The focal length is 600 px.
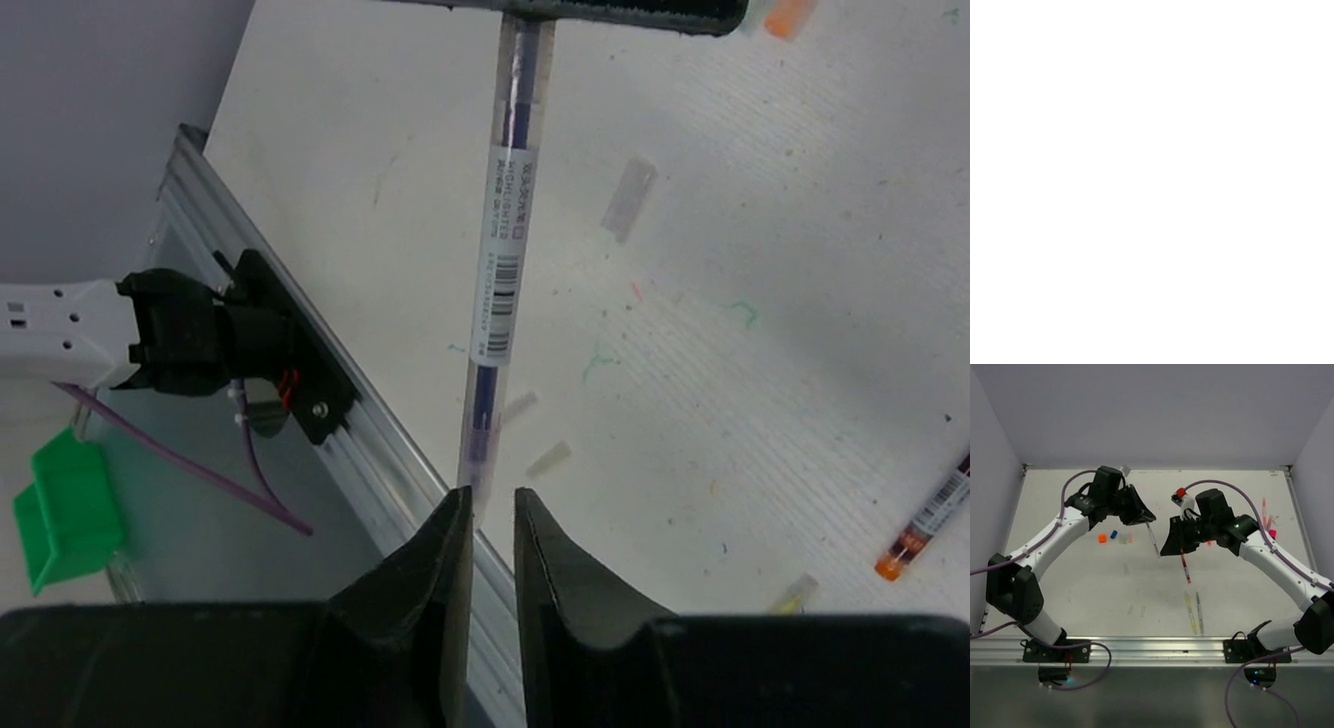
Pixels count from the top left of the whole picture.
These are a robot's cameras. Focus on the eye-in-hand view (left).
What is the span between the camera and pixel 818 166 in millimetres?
281

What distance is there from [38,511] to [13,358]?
22.13 inches

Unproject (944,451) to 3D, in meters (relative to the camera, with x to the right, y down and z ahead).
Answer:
(0.195, 0.034, 0.257)

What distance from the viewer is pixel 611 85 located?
1.122 ft

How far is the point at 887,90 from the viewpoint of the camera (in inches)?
10.32

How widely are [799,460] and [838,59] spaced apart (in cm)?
19.0

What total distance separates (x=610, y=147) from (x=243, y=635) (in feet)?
1.153

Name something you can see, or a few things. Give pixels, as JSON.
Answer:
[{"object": "pen caps", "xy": [784, 19]}]

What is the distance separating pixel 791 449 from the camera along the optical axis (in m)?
0.294

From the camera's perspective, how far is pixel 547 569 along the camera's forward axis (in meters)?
0.091

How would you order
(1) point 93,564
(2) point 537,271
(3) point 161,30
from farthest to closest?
(1) point 93,564 → (3) point 161,30 → (2) point 537,271

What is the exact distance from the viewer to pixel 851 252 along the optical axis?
27.4cm

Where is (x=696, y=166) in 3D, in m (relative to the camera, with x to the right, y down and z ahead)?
(0.106, -0.110, 0.316)

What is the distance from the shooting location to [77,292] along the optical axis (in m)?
0.379

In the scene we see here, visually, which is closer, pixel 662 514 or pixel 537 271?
pixel 662 514

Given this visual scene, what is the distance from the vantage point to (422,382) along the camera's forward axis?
0.448 metres

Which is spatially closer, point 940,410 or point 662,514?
point 940,410

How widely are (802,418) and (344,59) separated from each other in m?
0.438
